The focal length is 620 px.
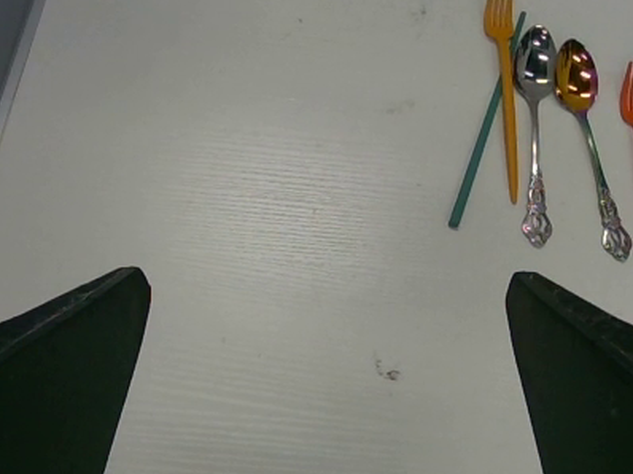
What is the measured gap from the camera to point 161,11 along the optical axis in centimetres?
46.7

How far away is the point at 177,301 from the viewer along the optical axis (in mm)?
408

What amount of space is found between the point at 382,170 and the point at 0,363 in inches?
14.11

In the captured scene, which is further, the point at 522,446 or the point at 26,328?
the point at 522,446

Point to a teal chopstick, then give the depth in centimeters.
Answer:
[474, 163], 43.1 centimeters

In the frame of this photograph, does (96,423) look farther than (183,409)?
No

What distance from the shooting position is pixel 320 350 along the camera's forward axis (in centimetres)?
39.8

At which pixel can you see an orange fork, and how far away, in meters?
(501,59), 0.451 meters

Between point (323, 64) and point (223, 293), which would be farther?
point (323, 64)

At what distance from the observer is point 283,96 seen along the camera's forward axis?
1.468ft

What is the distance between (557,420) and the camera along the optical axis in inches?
4.48

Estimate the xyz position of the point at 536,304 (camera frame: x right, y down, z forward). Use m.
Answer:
(0.045, 0.014, 0.126)

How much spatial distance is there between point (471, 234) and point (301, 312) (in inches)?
4.97

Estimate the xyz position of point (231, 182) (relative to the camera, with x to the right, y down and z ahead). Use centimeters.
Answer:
(-5.8, -3.8, 43.0)

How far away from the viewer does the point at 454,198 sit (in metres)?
0.426

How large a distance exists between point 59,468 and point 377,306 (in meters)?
0.308

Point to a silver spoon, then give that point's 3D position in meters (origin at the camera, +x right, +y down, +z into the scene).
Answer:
(535,91), at (0.159, -0.106, 0.438)

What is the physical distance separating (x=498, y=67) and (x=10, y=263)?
367mm

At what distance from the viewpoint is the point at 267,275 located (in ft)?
1.350

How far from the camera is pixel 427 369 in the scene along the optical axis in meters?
0.395
